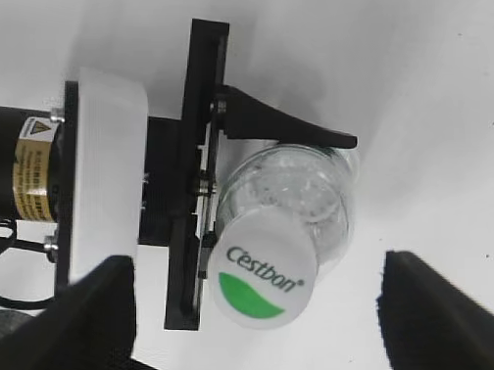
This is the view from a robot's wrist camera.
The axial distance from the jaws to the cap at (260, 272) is 0.013 m.
